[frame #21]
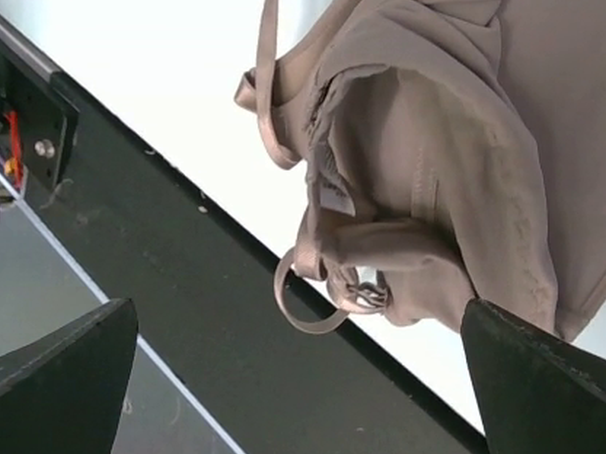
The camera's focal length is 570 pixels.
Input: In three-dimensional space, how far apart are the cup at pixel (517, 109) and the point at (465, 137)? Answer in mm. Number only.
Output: 18
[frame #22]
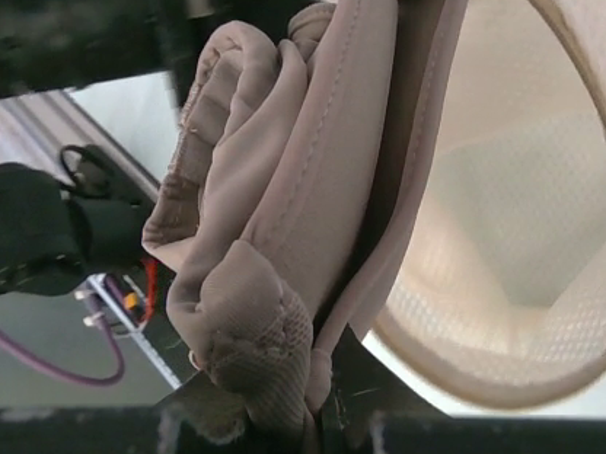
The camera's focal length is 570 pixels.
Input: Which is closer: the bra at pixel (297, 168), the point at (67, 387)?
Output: bra at pixel (297, 168)
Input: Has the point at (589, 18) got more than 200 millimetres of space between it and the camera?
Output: Yes
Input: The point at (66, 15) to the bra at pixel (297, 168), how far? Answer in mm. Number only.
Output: 144
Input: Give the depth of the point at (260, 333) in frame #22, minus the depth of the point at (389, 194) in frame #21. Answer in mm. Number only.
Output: -123
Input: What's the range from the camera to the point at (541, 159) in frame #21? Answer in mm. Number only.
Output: 179
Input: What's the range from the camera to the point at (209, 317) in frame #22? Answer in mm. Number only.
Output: 81
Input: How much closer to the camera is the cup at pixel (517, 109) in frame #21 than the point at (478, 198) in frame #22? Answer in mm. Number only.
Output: 162
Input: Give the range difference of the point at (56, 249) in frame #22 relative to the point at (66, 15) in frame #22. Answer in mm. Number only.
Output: 199
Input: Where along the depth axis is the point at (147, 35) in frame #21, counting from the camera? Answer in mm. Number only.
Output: 345
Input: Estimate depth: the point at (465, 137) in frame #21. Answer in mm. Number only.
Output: 172
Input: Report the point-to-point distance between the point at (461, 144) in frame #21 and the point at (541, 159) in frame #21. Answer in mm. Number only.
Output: 27
